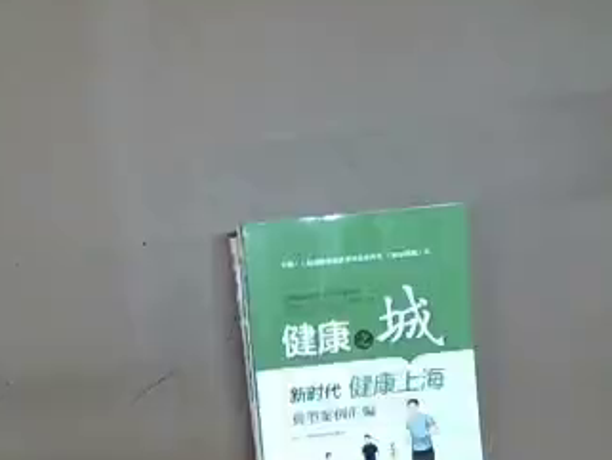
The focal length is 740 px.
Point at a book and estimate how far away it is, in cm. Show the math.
Location: (353, 302)
Opposite edges: (249, 379), (473, 356)
Span in pixels = sqrt((473 - 249)**2 + (379 - 356)**2) = 225 px
Real span ~ 17.5 cm
Depth = focal length * real span / span in pixels = 740 * 17.5 / 225 = 57.6 cm
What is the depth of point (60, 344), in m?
0.597
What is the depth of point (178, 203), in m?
0.595
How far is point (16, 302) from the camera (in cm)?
59.3
